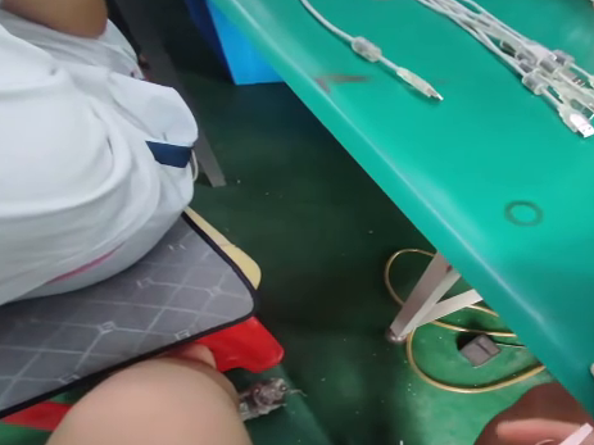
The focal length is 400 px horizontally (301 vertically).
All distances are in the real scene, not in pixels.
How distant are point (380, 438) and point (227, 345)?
43.7 centimetres

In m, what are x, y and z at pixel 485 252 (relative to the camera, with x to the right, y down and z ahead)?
(0.122, 0.024, 0.249)

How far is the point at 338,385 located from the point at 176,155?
28.81 inches

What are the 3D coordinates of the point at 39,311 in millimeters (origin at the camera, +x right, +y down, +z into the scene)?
(-258, 133, 534)

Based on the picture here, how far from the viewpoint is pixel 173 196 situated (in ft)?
1.755

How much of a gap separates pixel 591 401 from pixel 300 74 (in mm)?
398

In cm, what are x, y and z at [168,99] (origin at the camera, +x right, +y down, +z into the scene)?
(-11.5, -15.8, 51.5)

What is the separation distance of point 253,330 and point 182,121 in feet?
1.844

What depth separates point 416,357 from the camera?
0.921 m

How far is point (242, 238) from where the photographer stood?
1.332 meters

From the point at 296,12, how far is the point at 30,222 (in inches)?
13.31

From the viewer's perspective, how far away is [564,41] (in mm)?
567

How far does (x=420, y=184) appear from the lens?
29.6cm

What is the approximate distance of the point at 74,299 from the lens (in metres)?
0.540

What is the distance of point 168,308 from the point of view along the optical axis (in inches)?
20.40

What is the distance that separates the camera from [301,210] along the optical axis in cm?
127.7

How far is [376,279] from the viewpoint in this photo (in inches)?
42.69
